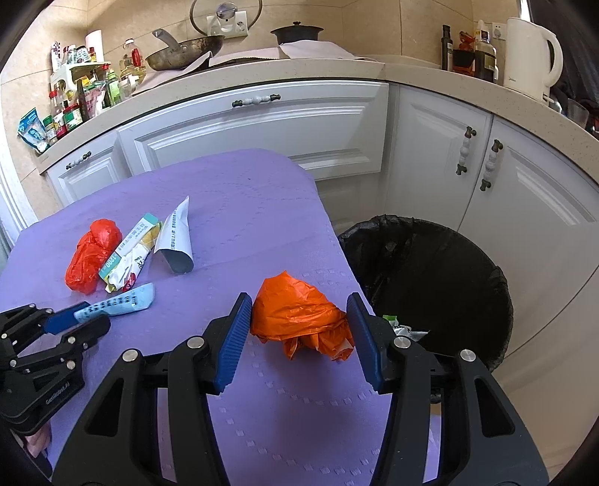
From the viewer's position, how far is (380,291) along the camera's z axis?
1.245 feet

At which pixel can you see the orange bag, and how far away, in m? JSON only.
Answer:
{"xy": [299, 318], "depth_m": 0.106}

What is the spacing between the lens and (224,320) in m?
0.09

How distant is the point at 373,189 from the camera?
0.82 m

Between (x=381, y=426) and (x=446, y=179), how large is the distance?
1.888 feet

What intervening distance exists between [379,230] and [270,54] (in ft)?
1.94

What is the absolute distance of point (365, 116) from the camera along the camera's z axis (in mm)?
589

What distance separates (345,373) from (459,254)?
29.3 centimetres

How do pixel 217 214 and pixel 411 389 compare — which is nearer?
pixel 411 389

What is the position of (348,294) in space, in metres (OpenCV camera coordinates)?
(0.034, 0.037, 0.156)

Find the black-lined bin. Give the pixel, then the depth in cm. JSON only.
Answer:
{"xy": [486, 284], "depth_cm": 24.9}

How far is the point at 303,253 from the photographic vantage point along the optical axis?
18.7 cm

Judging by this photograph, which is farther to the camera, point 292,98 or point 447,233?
point 292,98

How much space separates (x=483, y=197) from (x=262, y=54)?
2.248 feet

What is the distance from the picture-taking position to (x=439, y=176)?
0.51 meters

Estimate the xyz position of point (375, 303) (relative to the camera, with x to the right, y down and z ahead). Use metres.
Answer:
(0.130, 0.108, 0.378)

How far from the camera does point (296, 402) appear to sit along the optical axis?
0.10 m

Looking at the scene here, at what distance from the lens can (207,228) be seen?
0.22 m
